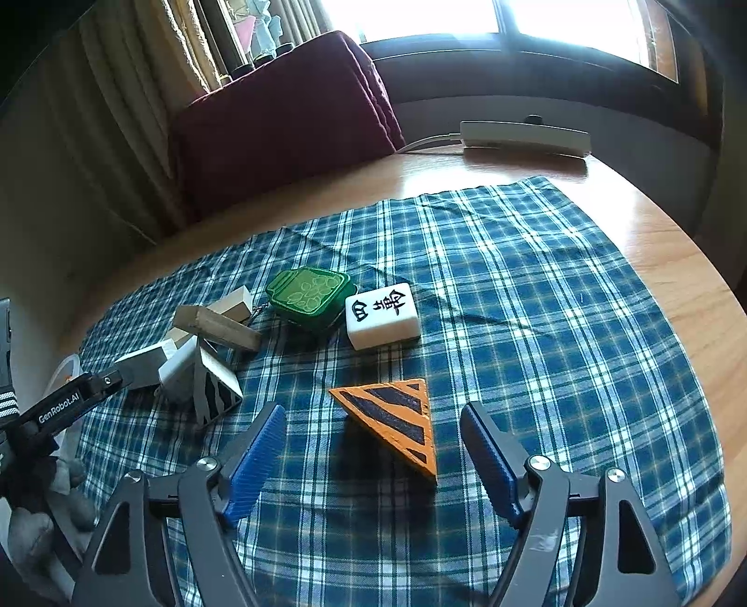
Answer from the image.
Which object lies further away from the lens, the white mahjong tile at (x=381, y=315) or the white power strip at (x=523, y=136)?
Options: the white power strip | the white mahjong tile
the white power strip
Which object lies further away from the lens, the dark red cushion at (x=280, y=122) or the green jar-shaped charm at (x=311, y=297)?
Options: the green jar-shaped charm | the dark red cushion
the dark red cushion
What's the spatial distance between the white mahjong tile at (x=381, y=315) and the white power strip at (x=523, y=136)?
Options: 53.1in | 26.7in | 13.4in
13.4in
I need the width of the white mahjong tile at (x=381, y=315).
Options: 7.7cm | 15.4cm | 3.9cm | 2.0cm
3.9cm
